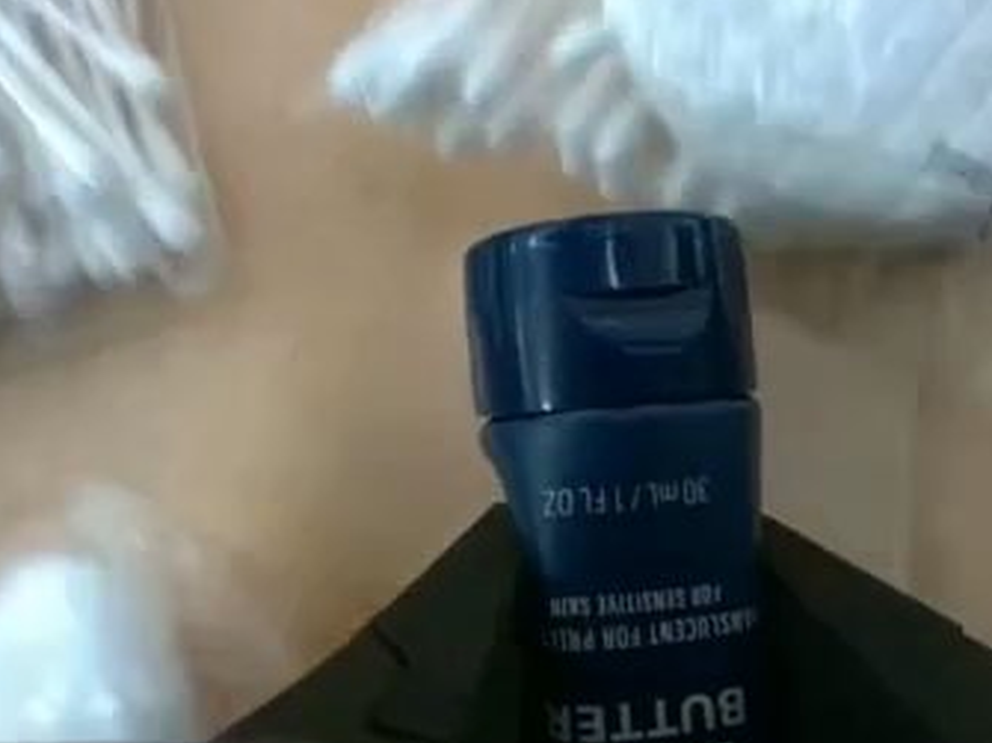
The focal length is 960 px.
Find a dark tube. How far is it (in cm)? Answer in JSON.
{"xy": [611, 537], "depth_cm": 8.6}
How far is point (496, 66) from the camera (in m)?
0.11
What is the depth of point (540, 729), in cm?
8.7
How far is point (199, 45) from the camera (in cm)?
13.4
